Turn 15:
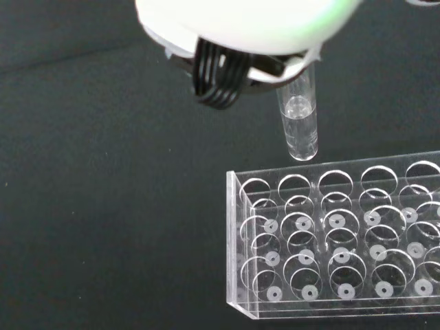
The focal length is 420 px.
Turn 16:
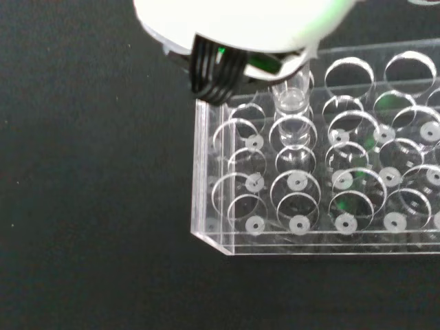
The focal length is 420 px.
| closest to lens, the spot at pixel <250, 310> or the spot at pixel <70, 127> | spot at pixel <250, 310> |
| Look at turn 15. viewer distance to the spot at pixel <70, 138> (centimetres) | 40.6 |
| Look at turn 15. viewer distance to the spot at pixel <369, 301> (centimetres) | 27.7 |
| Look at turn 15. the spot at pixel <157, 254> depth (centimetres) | 33.2 |
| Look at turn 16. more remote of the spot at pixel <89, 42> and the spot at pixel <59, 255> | spot at pixel <89, 42> |
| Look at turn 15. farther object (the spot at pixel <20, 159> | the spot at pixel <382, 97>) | spot at pixel <20, 159> |
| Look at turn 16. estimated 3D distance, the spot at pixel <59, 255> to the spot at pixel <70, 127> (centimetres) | 8.3 |
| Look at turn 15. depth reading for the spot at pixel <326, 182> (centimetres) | 31.1 |
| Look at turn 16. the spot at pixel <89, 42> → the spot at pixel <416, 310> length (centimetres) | 26.2 |
